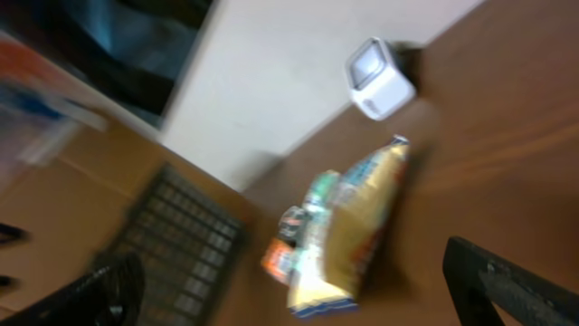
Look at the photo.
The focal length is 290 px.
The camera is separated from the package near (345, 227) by three hundred two millimetres.
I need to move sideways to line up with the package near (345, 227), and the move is fifty-nine millimetres right.
